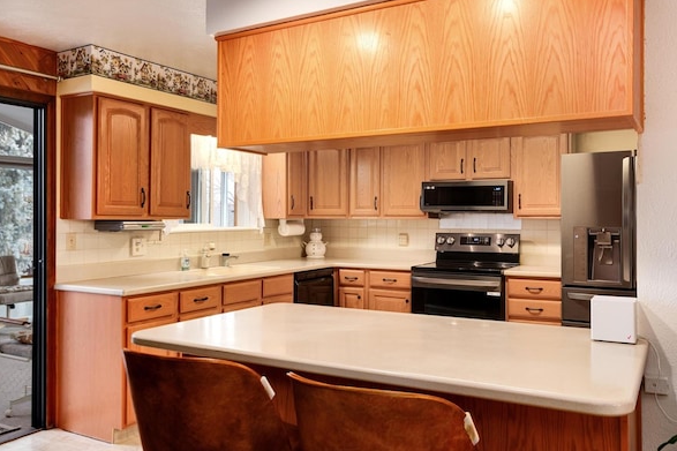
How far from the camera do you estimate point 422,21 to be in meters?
2.01

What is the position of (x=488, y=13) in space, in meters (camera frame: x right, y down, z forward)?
(0.49, -0.69, 1.91)

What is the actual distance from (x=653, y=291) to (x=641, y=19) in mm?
956

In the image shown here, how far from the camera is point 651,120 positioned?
2.12 m

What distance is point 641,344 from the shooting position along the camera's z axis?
1931 millimetres

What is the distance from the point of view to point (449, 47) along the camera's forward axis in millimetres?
1972

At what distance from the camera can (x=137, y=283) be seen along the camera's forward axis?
360 centimetres

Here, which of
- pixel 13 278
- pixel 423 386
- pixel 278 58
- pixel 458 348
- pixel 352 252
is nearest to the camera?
pixel 423 386

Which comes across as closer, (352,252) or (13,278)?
(13,278)

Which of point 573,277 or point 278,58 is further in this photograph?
point 573,277

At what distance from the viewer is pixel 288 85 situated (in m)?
2.26

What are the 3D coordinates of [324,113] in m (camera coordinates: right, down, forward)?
(-0.05, -0.42, 2.20)

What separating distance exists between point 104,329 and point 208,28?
1.94 meters

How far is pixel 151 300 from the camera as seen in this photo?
3.45 metres

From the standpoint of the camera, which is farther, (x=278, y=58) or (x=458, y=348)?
(x=278, y=58)

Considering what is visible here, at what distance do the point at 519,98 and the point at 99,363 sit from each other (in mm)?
2835

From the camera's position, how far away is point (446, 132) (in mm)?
2034

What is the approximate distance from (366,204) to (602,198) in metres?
2.08

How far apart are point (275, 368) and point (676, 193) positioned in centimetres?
158

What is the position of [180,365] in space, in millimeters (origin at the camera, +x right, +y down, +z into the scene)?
(-423, 373, 1544)

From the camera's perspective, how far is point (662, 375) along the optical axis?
6.95 feet

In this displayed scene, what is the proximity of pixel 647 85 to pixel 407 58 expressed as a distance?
2.87 feet

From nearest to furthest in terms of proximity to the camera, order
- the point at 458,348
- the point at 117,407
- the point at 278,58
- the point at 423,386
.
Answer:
the point at 423,386 < the point at 458,348 < the point at 278,58 < the point at 117,407
